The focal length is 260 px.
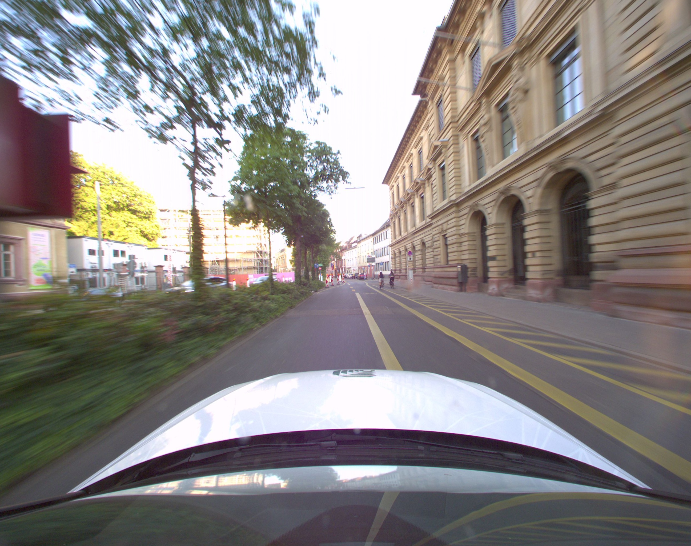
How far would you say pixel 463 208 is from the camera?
16094mm

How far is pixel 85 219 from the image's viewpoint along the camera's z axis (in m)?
3.28

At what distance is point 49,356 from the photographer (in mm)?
2477

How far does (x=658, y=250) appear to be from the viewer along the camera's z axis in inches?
236

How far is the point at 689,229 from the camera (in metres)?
5.55

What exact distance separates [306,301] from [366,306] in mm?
4386

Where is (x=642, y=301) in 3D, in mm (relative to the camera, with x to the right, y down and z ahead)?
(7111, 729, 6297)

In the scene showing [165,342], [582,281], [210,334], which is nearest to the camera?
[165,342]

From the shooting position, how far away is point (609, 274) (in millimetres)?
7037

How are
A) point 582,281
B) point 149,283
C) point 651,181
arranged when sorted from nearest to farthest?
point 651,181
point 582,281
point 149,283

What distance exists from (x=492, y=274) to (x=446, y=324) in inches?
301

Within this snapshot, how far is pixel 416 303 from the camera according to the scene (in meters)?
12.2

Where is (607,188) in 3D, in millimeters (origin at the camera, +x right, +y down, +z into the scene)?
(7348, -2328, 7378)

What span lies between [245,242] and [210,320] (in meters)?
63.6

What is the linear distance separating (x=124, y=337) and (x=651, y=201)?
10.9 metres

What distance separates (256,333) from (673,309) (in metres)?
9.69

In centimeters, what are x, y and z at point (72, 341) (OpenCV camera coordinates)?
(-340, 84, 316)

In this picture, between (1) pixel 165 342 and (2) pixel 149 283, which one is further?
(2) pixel 149 283

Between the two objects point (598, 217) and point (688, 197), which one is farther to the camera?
point (598, 217)

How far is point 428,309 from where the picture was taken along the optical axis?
1021cm

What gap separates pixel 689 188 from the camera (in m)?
5.50

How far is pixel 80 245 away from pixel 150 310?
87.9 ft
